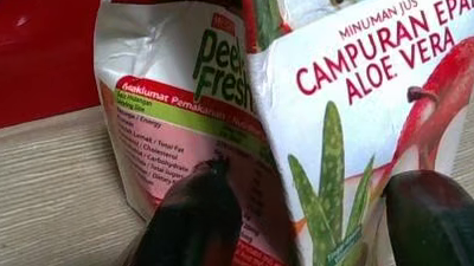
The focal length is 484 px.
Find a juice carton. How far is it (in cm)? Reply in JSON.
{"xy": [292, 104], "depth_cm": 8.5}
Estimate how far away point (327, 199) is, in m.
0.093
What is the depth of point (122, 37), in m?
0.116
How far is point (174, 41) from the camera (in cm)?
10.8
